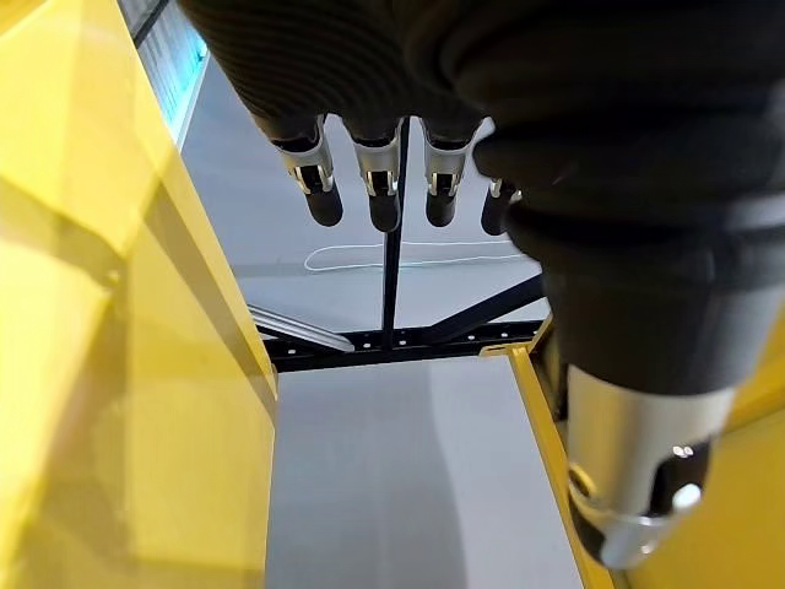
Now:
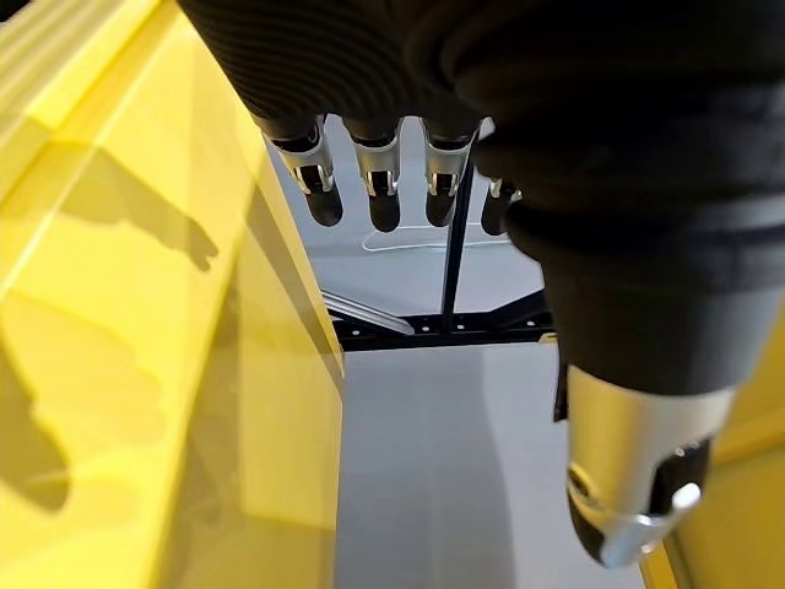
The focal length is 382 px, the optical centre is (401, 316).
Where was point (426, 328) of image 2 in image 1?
[367, 344]
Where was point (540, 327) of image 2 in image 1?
[480, 340]
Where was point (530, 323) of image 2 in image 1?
[470, 336]
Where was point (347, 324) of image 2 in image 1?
[282, 343]
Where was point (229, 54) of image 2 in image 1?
on the gripper
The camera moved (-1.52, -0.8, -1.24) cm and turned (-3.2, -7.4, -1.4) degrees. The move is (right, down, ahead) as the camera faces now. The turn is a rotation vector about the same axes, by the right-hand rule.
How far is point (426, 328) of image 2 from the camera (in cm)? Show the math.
In image 1: (367, 344)
Lens distortion: small
Without the rotation = (367, 344) rotated by (3.2, 7.4, 1.4) degrees = (416, 322)
Disparity in x = 416 - 426 = -10 px
Pixels from centre = 416 - 401 = 15 px
Depth = (focal length * move right - pixels from centre * move ahead) / disparity = (382 * (-1.52) - 15 * (-1.24)) / (-10) = (-580.64 - (-18.6)) / (-10) = -562.04 / (-10) = 56.2 cm
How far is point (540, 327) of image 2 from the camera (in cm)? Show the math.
In image 1: (480, 340)
Lens distortion: small
Without the rotation = (480, 340) rotated by (3.2, 7.4, 1.4) degrees = (533, 322)
Disparity in x = 533 - 540 = -7 px, too small to triangulate
Estimated depth ≈ 56.7 cm
